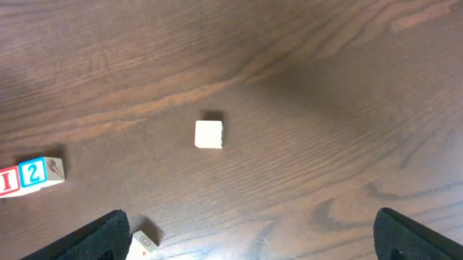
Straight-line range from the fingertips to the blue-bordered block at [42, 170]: 30.3 cm.
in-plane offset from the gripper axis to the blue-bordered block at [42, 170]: Left: 23.5 cm, down: 8.4 cm.
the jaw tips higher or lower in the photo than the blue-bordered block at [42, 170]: Lower.
